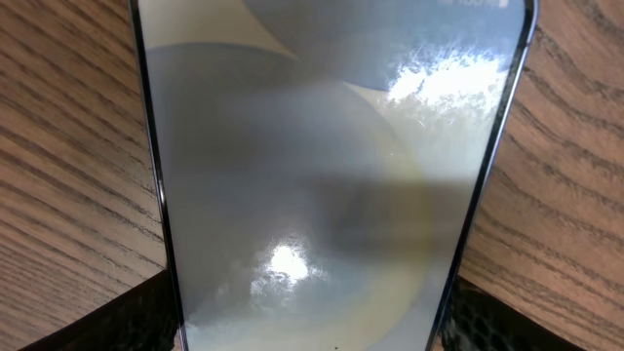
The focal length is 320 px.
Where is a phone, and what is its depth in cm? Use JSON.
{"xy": [312, 175], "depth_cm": 7.5}
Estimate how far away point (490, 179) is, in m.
0.080
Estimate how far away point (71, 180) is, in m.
0.082
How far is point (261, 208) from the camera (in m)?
0.078
